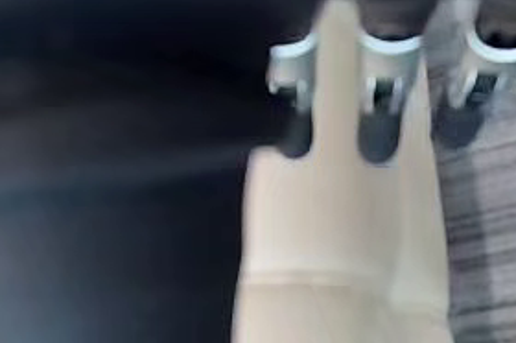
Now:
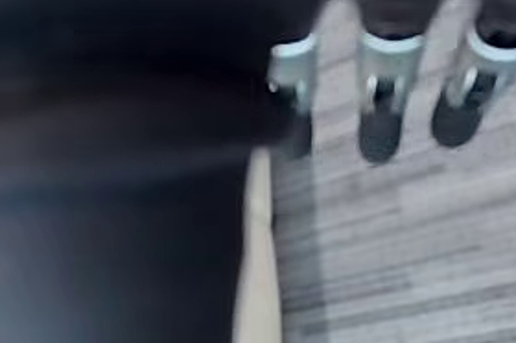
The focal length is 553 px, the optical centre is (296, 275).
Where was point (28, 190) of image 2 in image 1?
on the gripper
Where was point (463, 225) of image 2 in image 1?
out of view
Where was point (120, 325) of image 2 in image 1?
on the gripper
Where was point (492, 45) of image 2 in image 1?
on the gripper
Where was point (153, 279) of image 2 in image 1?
on the gripper
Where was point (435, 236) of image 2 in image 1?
out of view
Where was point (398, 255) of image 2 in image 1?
out of view
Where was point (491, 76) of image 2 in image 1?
on the gripper
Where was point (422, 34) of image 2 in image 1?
on the gripper
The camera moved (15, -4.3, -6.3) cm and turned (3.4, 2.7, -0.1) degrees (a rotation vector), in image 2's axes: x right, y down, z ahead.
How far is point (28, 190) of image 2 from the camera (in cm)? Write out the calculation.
In image 1: it moves with the camera, so can't triangulate
Depth ~ 5.0 cm
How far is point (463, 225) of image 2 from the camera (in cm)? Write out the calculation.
In image 1: out of view, so can't triangulate
Depth ~ 64.6 cm
